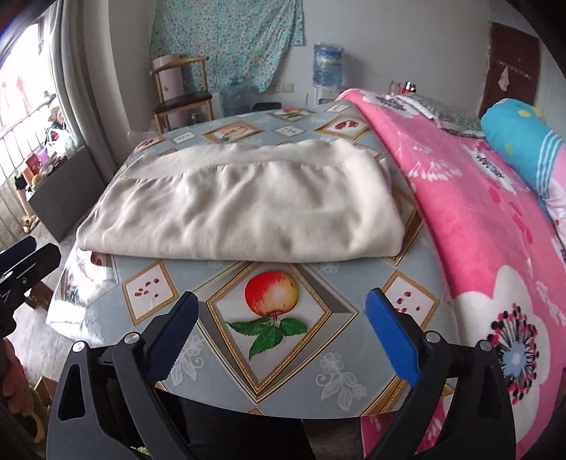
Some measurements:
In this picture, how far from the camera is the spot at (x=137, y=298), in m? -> About 0.21 meters
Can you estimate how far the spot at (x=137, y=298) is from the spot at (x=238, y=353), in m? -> About 0.14 meters
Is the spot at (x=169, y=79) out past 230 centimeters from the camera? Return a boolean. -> False
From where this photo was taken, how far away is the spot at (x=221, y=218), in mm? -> About 252 millimeters
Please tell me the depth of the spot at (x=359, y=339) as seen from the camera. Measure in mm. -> About 183 millimeters
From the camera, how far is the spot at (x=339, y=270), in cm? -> About 24 centimeters
